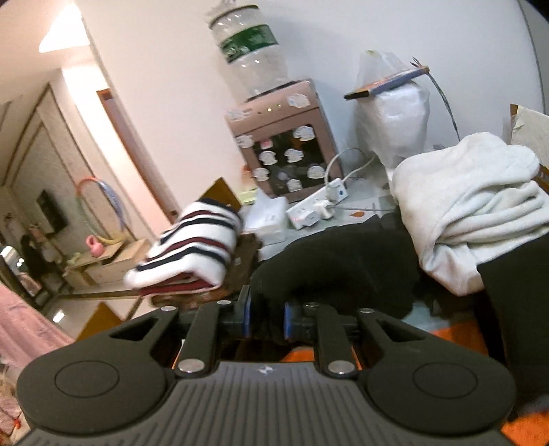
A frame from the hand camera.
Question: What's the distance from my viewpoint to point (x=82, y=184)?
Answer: 2425 mm.

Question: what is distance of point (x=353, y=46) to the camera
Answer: 655 mm.

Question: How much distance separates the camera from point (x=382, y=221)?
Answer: 421 mm.

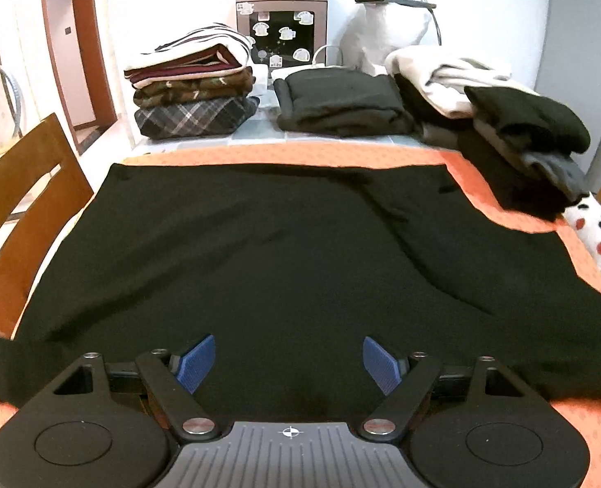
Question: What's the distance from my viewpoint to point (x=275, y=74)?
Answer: 750 mm.

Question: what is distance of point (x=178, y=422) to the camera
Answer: 57 mm.

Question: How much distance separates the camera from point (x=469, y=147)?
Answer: 481 mm.

